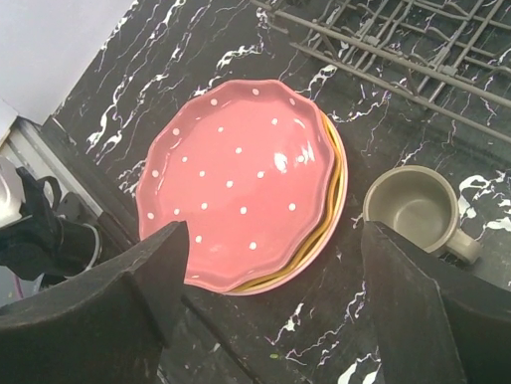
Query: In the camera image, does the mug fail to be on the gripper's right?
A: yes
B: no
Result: B: no
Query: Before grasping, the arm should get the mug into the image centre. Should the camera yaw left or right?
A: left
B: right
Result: B: right
